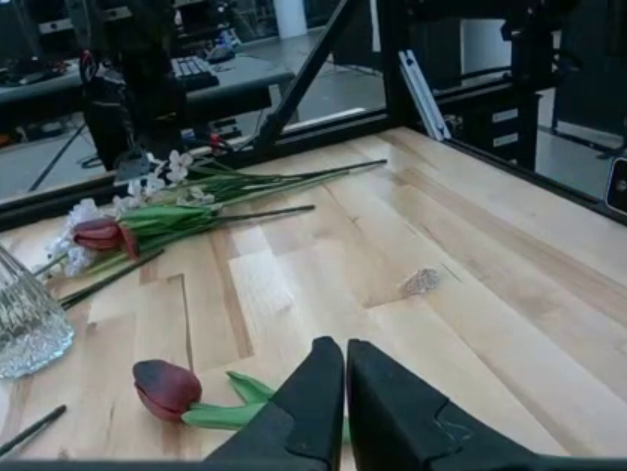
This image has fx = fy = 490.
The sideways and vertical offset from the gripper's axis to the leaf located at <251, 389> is 4.2 centimeters to the left and 12.0 centimeters down.
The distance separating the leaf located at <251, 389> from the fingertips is 21.4 centimeters.
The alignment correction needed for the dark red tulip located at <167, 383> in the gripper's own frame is 9.2 centimeters to the left and 10.8 centimeters down.
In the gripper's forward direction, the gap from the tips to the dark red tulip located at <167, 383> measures 15.8 centimeters.
